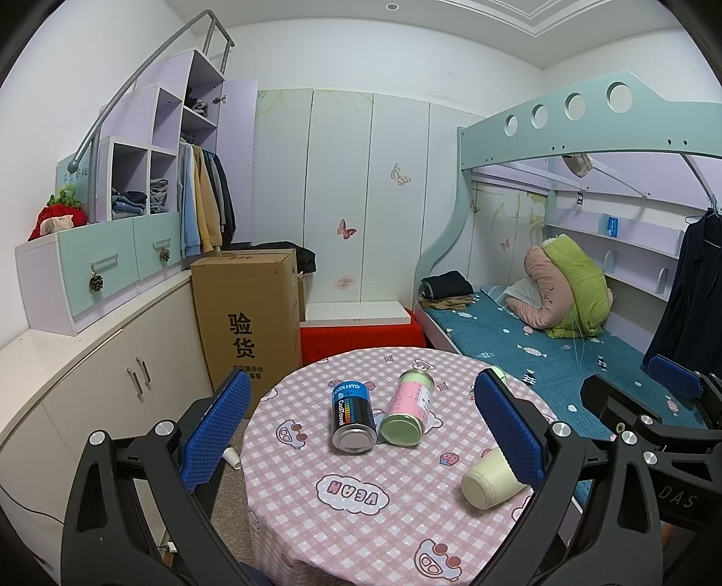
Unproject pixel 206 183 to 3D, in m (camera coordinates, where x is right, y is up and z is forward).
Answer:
(-0.792, 0.567, 1.189)

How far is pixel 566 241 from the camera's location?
4.694 ft

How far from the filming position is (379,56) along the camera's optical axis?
4.742 feet

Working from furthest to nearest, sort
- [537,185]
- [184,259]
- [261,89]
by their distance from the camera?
[537,185] → [261,89] → [184,259]

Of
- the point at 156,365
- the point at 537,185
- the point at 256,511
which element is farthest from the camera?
the point at 537,185

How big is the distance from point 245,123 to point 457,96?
4.965 ft

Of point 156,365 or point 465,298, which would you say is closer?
point 156,365

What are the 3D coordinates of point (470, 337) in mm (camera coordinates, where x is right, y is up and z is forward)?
(572, -229, 1373)

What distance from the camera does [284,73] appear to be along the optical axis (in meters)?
1.408

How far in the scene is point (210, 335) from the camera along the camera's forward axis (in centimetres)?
115.6

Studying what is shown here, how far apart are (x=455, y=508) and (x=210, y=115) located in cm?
210.9

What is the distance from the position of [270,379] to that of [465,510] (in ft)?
3.776

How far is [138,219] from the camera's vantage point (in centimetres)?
77.1

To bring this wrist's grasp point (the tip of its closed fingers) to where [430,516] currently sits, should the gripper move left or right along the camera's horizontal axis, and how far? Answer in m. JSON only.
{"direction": "right", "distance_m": 0.089}

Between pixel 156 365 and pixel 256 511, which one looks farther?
pixel 156 365

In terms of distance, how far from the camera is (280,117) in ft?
4.973

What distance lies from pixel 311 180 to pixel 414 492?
1.753 metres

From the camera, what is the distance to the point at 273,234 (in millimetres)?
1760

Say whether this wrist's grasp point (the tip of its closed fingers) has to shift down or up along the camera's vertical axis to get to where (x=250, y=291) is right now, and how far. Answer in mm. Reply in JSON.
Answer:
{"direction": "up", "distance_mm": 43}

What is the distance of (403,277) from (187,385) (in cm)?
152.7

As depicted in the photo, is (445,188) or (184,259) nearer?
(184,259)

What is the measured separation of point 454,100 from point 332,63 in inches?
35.98

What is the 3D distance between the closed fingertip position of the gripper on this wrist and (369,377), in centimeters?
47.6

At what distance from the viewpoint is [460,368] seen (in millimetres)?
611

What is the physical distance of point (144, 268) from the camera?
2.766 feet

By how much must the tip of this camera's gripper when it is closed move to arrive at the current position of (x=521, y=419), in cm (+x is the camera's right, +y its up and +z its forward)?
(5.3, -0.7, -5.7)

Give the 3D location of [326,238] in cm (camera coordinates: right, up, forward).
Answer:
(-23.3, 36.9, 181.9)
